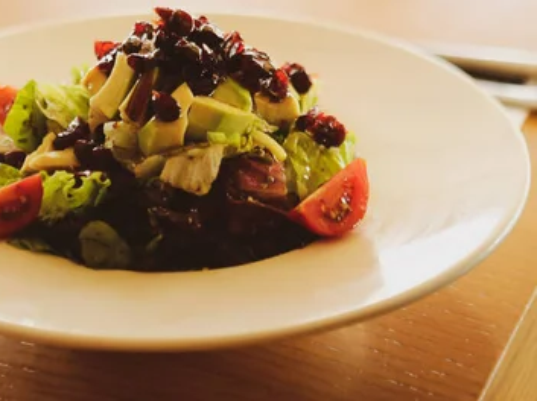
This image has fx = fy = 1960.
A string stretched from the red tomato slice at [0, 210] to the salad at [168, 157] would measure 75mm.
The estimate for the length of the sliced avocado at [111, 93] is 34mm.
